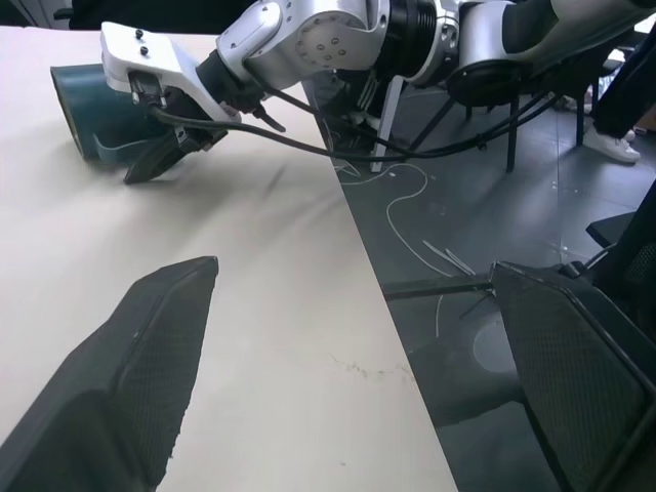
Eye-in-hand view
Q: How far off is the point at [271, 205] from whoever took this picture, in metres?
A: 0.384 metres
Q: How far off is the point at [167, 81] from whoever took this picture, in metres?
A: 0.299 metres
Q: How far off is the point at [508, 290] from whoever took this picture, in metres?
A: 0.093 metres
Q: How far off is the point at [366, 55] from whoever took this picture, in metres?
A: 0.305 metres
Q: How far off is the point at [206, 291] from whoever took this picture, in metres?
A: 0.093 metres
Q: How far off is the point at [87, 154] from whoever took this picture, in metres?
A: 0.364 metres
